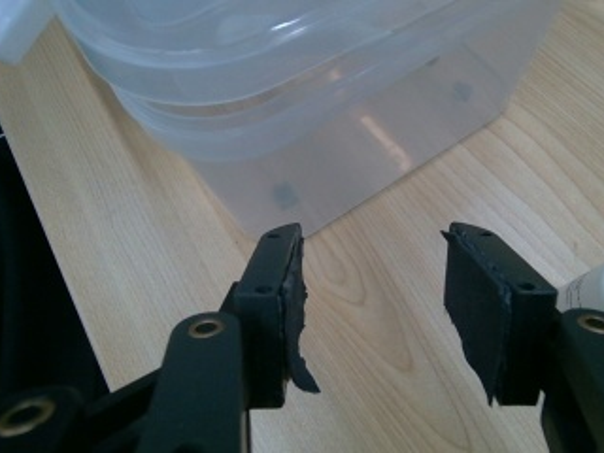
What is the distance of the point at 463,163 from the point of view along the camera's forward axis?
21.3cm

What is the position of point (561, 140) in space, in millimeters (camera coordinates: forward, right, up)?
(211, 142, 47)

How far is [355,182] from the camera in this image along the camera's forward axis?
0.189 m

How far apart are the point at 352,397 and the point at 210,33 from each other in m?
0.149

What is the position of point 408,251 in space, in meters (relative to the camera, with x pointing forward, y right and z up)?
(0.198, 0.053, -0.013)

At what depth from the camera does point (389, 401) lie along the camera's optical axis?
6.84 inches

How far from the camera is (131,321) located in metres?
0.203

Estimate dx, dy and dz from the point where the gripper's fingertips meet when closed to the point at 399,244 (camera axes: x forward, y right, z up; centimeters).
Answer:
(8.9, 2.9, -0.2)

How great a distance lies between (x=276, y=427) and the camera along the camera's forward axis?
6.94 inches

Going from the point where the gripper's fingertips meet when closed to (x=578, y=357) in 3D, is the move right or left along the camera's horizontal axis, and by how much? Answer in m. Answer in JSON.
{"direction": "right", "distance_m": 0.021}

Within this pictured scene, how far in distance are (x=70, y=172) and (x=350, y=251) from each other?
16.4 centimetres

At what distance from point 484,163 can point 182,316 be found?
0.172 m

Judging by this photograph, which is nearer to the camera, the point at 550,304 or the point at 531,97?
the point at 550,304

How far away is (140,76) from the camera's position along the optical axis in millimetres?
105

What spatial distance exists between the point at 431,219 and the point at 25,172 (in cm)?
22.7

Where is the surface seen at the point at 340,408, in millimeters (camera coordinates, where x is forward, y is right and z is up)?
(175, 17, -78)

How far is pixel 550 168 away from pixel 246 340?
20.0 cm

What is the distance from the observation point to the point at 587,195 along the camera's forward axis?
0.647ft

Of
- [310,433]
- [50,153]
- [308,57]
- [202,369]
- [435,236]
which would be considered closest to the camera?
[202,369]

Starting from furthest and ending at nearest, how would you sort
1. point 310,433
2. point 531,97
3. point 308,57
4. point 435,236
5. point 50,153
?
point 50,153 > point 531,97 > point 435,236 > point 310,433 > point 308,57

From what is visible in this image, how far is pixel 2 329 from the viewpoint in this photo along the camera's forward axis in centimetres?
22.2

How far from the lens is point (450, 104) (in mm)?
176

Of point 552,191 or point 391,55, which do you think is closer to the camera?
point 391,55

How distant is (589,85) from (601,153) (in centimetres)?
4.6

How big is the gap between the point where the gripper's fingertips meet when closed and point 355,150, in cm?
6.6

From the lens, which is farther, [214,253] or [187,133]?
[214,253]

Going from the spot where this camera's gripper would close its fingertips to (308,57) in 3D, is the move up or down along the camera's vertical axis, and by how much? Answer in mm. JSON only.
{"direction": "up", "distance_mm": 51}
